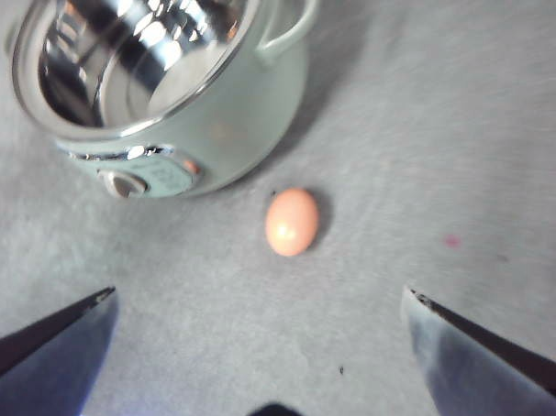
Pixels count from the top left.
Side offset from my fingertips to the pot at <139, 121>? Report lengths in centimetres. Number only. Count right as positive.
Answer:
-9.1
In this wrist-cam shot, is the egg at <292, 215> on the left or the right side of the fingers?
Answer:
right
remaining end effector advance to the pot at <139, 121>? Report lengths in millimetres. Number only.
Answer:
181
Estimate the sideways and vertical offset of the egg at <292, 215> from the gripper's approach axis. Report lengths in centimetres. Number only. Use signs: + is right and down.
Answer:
[1.9, 4.8]
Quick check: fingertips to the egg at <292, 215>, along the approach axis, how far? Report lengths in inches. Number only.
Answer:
7.9
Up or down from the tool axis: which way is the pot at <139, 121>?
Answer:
up
